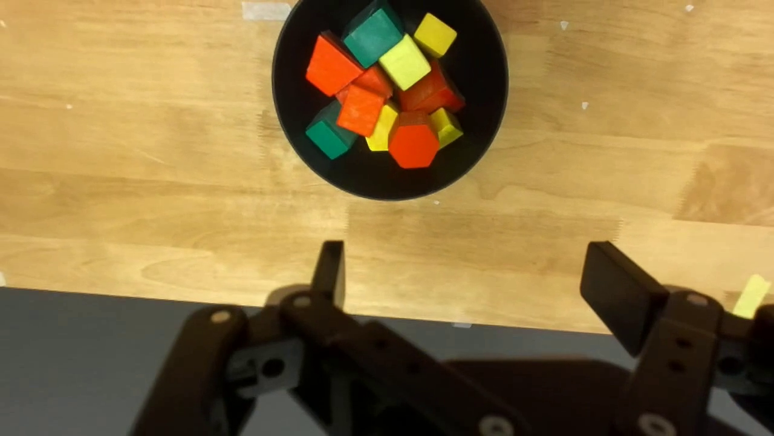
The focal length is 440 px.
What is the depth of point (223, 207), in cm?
44.7
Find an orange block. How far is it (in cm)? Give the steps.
Pixel: (334, 68)
Edge pixels: (308, 80), (346, 50)
Apparent size = √((346 - 308)² + (80 - 50)²) = 48 px
Actual size ≈ 3.6 cm
Depth = focal length × actual size / apparent size = 440 × 3.6 / 48 = 33.0 cm
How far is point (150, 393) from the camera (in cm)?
8.3
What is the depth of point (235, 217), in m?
0.451
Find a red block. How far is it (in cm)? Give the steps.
Pixel: (433, 94)
Edge pixels: (408, 111), (451, 81)
Apparent size = √((451 - 408)² + (111 - 81)²) = 52 px
Actual size ≈ 4.0 cm
Depth = focal length × actual size / apparent size = 440 × 4.0 / 52 = 33.8 cm
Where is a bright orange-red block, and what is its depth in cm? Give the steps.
Pixel: (415, 146)
Edge pixels: (414, 112), (414, 168)
Apparent size = 168 - 112 = 56 px
Actual size ≈ 4.5 cm
Depth = focal length × actual size / apparent size = 440 × 4.5 / 56 = 35.4 cm
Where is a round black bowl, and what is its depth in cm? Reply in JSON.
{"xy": [364, 173], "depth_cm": 37.7}
